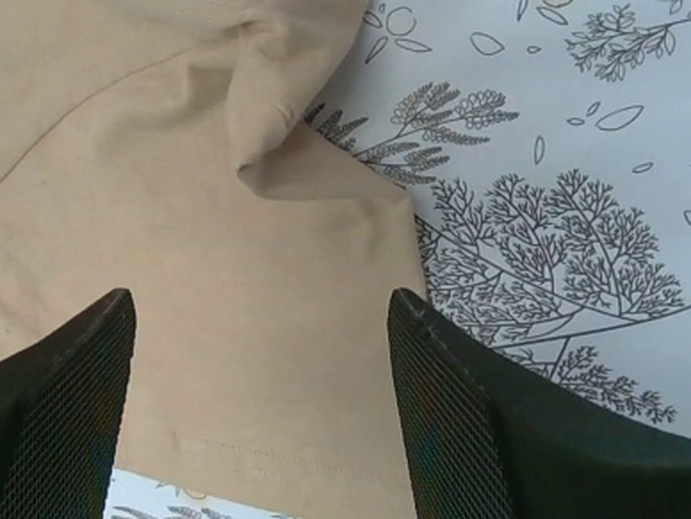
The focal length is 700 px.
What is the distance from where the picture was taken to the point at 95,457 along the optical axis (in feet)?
0.372

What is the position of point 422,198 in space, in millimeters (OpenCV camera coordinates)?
(22, -18, 207)

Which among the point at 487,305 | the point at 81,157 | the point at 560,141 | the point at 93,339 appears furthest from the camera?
the point at 81,157

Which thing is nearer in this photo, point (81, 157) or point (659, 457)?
point (659, 457)

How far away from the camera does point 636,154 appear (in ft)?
0.611

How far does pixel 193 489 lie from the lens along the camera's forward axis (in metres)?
0.272

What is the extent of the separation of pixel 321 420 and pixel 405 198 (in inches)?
3.42

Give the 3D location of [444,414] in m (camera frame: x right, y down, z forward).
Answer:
(0.014, 0.023, 0.107)

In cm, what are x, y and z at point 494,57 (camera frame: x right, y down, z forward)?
(3.9, -5.4, 18.9)

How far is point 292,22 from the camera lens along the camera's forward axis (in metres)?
0.185

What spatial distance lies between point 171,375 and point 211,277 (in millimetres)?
45

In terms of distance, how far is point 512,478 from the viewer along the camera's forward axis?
7.8 centimetres

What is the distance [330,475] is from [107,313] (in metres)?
0.145

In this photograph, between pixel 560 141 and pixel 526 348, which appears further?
pixel 526 348

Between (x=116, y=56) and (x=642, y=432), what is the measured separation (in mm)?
201

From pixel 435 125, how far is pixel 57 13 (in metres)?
0.136

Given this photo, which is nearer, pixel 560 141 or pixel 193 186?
pixel 560 141

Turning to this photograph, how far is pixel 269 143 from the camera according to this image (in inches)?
7.57

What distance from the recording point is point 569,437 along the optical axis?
78 mm

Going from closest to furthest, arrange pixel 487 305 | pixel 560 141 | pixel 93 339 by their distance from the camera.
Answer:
pixel 93 339, pixel 560 141, pixel 487 305

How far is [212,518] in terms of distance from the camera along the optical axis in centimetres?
27.3

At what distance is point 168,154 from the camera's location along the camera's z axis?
231 millimetres

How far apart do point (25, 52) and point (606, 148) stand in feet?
0.637
